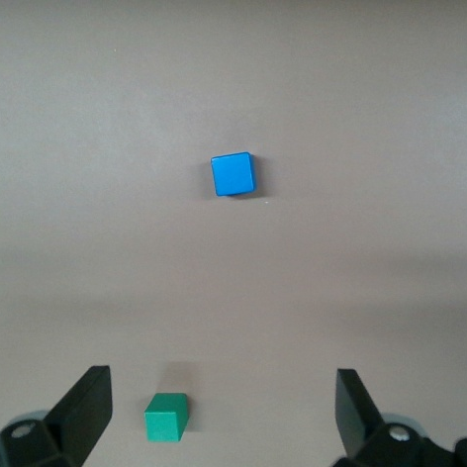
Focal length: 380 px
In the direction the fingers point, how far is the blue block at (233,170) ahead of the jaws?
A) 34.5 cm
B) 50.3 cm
A
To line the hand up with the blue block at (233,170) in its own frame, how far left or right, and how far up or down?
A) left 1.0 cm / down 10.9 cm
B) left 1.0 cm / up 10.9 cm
B
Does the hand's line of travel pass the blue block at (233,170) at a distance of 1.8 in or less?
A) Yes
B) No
B
